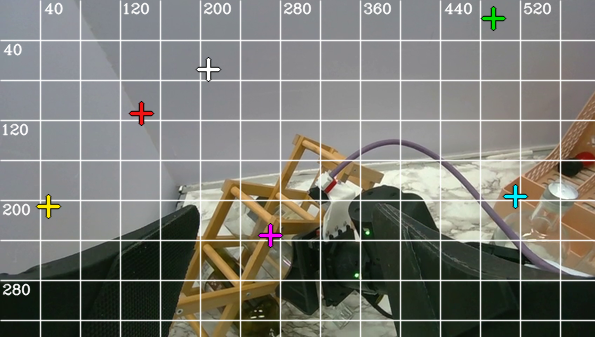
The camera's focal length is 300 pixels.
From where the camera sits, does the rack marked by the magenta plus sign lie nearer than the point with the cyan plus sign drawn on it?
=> Yes.
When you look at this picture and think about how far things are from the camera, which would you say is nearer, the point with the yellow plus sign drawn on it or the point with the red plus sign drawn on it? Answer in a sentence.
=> Between the point with the yellow plus sign drawn on it and the point with the red plus sign drawn on it, the lens is nearest to the point with the yellow plus sign drawn on it.
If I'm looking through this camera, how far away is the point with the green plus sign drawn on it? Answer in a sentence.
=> Looking through the camera, the point with the green plus sign drawn on it is about 599 mm away.
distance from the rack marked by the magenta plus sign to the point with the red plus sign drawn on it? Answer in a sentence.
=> The straight-line distance between the rack marked by the magenta plus sign and the point with the red plus sign drawn on it is 497 mm.
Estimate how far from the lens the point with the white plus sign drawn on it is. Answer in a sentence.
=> The point with the white plus sign drawn on it appears at a camera distance of 643 mm.
